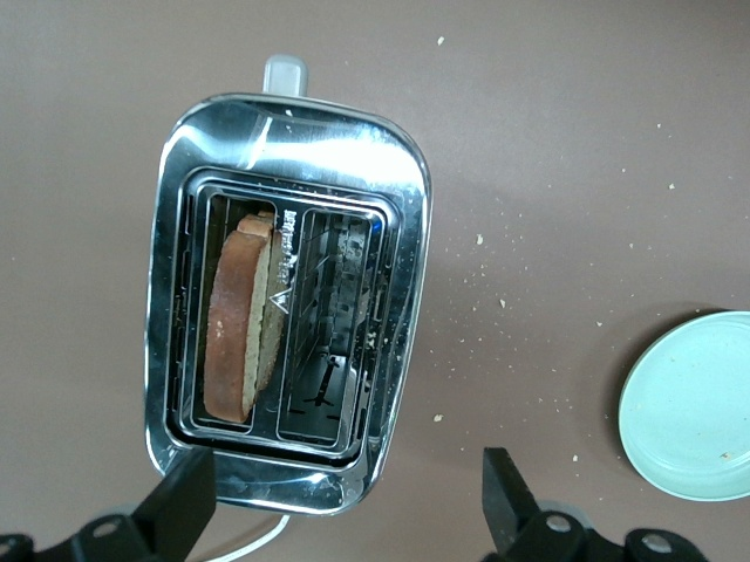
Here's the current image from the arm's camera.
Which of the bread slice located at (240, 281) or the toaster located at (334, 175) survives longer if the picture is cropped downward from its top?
The bread slice
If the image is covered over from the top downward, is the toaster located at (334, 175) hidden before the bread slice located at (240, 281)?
Yes
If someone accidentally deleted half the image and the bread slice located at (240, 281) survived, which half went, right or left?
Right
